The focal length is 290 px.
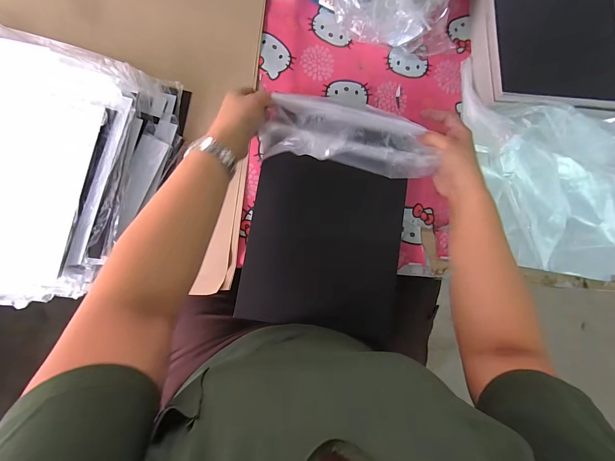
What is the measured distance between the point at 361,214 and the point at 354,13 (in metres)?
0.337

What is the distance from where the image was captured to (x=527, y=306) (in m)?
0.326

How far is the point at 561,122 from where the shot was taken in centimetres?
50.3

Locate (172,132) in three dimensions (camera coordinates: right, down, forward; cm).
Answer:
(-22.0, -16.0, 46.7)

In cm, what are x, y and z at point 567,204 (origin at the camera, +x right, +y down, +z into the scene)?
(48.6, -4.8, 53.6)

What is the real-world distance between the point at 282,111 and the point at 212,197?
174mm

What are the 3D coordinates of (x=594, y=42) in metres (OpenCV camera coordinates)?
(0.584, -0.383, 0.582)

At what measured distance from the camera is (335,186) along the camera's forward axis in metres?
0.594

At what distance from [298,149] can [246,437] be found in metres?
0.314

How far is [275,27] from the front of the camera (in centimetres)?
51.8

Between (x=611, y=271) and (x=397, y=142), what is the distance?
52.3 cm

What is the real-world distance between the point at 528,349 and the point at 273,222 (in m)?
0.379

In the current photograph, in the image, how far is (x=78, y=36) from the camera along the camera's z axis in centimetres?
49.4

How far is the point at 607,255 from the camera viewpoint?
54.9 cm

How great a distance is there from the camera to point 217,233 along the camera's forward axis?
0.462 metres

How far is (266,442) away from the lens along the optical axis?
0.621ft

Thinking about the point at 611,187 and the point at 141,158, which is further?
the point at 611,187

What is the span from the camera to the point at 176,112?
482 mm

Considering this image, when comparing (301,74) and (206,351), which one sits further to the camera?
(301,74)

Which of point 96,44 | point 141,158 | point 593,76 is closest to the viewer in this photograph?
point 141,158

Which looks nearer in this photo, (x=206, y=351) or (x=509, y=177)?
(x=206, y=351)

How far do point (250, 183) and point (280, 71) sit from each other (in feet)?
0.702

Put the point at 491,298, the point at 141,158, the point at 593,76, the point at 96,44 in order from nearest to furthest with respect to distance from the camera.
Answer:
the point at 491,298, the point at 141,158, the point at 96,44, the point at 593,76
